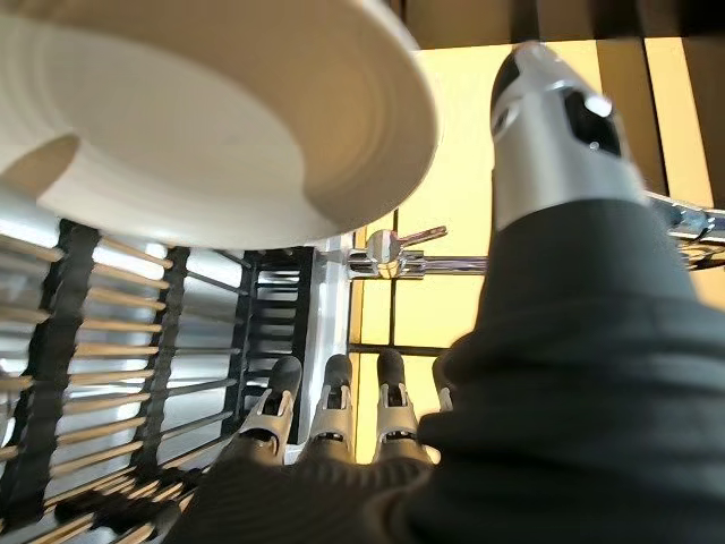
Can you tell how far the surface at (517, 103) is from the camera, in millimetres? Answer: It's roughly 72mm from the lens.
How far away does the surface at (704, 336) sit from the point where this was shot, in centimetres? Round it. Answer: The depth is 4cm.
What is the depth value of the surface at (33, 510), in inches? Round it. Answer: The depth is 6in.
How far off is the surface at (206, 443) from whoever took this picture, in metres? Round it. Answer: 0.29m, roughly.
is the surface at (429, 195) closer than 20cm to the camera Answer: nope
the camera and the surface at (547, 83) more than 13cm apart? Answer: nope
